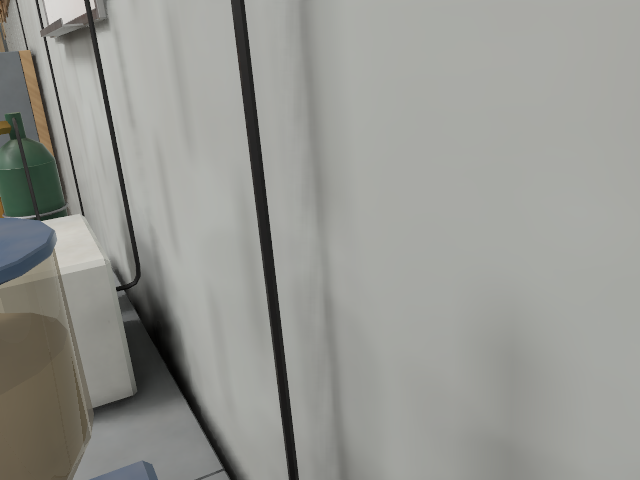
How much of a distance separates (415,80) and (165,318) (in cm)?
110.2

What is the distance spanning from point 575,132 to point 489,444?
0.195m

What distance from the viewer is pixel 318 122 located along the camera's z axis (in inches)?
18.22

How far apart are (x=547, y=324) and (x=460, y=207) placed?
0.256ft

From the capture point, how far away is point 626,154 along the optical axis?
0.234 meters

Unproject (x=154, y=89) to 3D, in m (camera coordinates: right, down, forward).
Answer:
(-0.256, -0.233, 0.939)

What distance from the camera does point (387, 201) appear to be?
399 millimetres

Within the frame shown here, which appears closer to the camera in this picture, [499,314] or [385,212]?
[499,314]

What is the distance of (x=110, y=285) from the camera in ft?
3.725

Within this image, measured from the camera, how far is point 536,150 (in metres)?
0.274

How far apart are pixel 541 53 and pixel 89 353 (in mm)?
1077

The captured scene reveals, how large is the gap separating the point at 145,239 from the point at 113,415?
0.383 m

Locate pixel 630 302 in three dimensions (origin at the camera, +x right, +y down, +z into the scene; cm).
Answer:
(12.7, 2.5, 24.7)

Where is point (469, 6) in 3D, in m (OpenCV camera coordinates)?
(0.072, -0.112, 0.292)

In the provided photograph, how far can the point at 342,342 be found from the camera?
51.3cm

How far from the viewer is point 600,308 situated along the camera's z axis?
0.262 m

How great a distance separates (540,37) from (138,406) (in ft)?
3.652

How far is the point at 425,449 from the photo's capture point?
1.398 ft

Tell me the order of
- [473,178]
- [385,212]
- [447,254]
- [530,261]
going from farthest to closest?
[385,212], [447,254], [473,178], [530,261]

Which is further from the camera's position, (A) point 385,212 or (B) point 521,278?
(A) point 385,212

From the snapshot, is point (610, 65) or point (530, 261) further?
point (530, 261)

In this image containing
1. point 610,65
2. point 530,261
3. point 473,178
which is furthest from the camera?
point 473,178

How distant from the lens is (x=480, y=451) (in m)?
0.366
